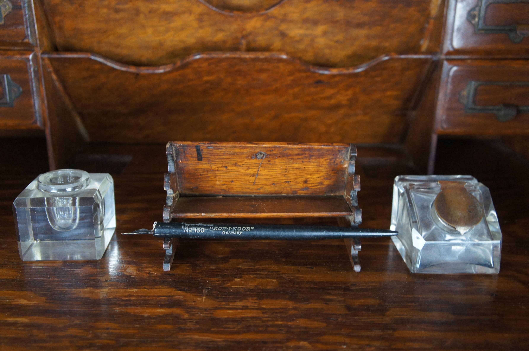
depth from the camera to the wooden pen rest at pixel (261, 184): 473 millimeters
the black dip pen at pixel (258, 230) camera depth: 445 millimeters
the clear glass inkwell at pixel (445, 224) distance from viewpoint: 436 millimeters
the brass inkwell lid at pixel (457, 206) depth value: 443 millimeters
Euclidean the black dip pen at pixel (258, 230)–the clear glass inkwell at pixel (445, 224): 123 millimeters
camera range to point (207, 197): 474 millimeters
